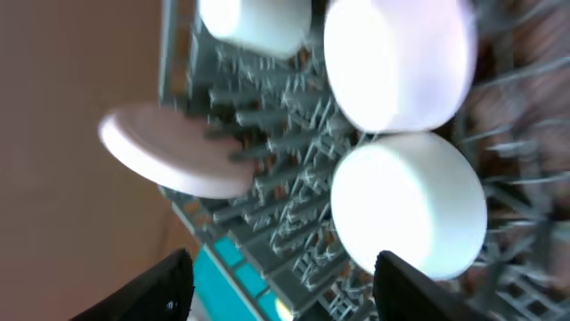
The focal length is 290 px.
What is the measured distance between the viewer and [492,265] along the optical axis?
241 mm

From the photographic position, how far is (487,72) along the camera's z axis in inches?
8.83

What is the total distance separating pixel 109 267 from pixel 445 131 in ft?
2.634

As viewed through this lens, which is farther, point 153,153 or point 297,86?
point 297,86

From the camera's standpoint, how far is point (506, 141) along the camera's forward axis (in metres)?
0.226

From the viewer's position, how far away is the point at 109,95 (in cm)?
45.3

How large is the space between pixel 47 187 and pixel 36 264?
20.0cm

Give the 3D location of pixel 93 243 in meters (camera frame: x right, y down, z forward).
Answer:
(-0.414, 0.186, 0.629)

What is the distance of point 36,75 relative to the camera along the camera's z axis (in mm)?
371

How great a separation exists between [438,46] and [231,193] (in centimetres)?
23.2

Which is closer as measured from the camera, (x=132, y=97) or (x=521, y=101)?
(x=521, y=101)

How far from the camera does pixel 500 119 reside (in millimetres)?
226

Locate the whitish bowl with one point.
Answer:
(410, 205)

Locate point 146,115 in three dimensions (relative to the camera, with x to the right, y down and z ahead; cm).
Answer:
(-15.5, -5.0, 32.8)

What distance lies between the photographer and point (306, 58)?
1.089ft

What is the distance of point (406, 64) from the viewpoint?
0.541 feet

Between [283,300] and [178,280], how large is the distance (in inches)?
13.43
